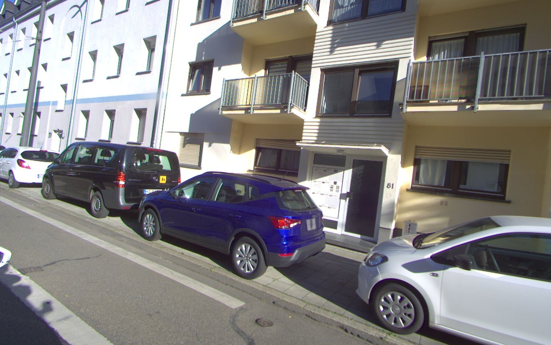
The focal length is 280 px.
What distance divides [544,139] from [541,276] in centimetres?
387

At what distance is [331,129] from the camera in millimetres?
7921

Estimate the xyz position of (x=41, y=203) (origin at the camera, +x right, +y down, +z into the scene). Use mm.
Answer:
(-6939, 660, 8363)

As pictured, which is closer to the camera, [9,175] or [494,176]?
[494,176]

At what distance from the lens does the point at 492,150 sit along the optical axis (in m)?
6.56

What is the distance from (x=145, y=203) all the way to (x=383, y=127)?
5.89 metres

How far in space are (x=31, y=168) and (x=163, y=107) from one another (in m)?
4.94

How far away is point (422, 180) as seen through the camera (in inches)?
290

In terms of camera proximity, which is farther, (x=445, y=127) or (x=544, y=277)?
(x=445, y=127)

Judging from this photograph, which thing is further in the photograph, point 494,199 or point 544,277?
point 494,199

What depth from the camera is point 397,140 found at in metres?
6.99

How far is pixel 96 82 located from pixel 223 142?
9587 mm

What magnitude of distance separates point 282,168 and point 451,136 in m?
5.15

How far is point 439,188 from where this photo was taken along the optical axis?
709 cm

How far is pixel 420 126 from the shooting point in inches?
288

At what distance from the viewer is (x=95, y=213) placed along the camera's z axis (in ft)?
23.6

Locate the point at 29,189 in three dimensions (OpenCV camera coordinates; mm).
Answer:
(-9133, 321, 10455)

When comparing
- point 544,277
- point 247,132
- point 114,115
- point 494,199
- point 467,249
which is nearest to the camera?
point 467,249

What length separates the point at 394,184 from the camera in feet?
23.0

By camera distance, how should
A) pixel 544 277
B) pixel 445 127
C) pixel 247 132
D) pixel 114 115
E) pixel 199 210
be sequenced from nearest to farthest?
pixel 544 277 → pixel 199 210 → pixel 445 127 → pixel 247 132 → pixel 114 115

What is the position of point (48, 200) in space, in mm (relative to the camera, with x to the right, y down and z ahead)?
(-7096, 607, 8790)

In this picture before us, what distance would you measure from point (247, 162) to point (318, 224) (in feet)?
19.1

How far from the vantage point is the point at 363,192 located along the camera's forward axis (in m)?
7.55
